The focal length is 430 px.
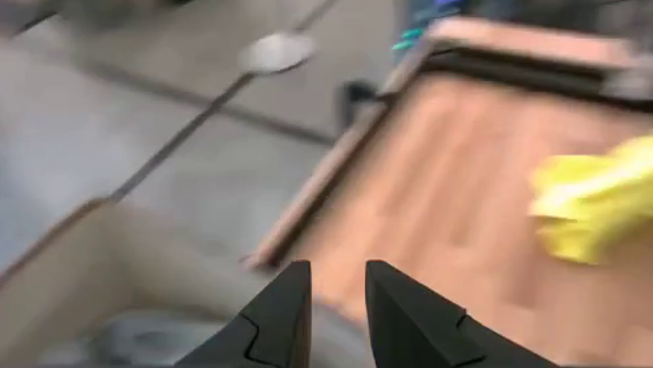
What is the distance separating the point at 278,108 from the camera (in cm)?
237.9

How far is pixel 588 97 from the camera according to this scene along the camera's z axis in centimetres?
68.0

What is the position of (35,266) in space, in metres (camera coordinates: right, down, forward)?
(-0.208, 0.058, 0.292)

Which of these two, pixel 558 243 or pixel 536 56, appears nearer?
pixel 558 243

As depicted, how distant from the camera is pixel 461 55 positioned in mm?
781

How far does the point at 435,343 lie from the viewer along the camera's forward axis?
0.06 metres

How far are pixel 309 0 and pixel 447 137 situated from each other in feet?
9.21

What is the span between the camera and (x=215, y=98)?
251.2 centimetres

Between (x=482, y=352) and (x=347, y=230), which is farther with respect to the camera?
(x=347, y=230)

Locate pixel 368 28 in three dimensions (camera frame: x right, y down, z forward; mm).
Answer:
(261, -984, 2799)

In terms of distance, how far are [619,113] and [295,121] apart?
1748 mm

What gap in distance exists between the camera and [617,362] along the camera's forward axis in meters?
0.42

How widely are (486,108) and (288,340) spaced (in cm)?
70.1

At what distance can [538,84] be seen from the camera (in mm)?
710

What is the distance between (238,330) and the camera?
2.64 inches

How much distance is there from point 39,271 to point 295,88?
2262 millimetres

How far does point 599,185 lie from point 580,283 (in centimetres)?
11.3

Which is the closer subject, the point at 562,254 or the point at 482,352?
the point at 482,352

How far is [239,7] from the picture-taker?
3238 millimetres

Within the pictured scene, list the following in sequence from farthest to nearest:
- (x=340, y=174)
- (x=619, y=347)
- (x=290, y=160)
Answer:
(x=290, y=160) > (x=340, y=174) > (x=619, y=347)

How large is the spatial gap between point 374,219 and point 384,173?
0.281 feet

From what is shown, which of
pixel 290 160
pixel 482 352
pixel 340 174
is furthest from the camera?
pixel 290 160

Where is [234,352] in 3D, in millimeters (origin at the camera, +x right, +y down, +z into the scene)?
(-13, 24, 60)
